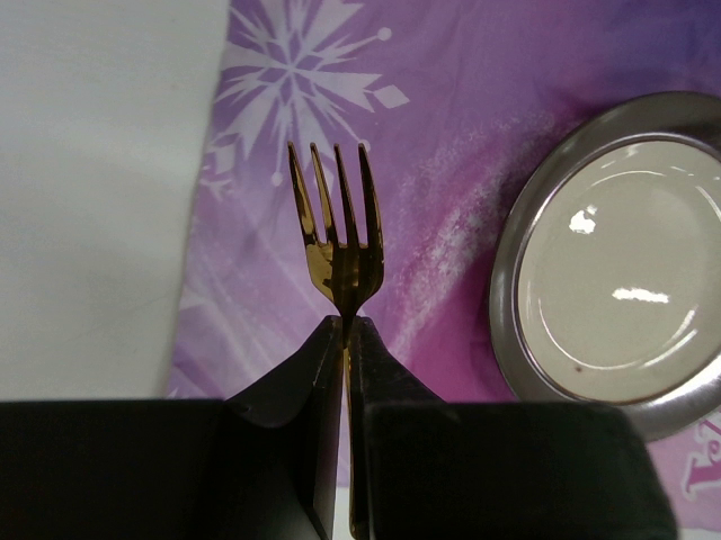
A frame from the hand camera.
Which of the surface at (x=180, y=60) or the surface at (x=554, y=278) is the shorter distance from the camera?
the surface at (x=180, y=60)

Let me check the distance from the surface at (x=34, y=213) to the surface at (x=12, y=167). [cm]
2.4 cm

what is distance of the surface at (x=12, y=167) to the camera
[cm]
22.3 cm

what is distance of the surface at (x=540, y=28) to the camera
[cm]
24.2 cm

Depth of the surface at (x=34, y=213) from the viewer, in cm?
22.9 cm

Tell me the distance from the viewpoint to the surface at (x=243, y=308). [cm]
25.3 cm

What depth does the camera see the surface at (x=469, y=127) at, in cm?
24.8 cm

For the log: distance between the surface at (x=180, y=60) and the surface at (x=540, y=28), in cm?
19.5 cm

